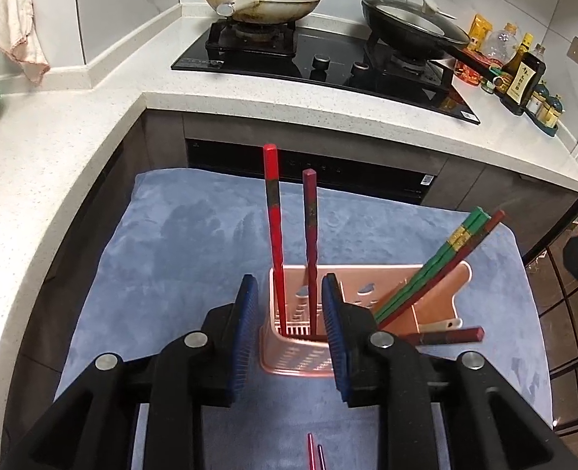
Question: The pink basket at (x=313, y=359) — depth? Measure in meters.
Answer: 0.24 m

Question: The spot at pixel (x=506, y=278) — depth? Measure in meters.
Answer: 0.42 m

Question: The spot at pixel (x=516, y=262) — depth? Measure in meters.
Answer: 0.45 m

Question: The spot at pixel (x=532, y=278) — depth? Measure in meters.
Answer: 1.15 m

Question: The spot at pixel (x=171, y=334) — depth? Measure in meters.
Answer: 0.32 m

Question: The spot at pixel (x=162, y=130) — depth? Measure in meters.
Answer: 0.58 m

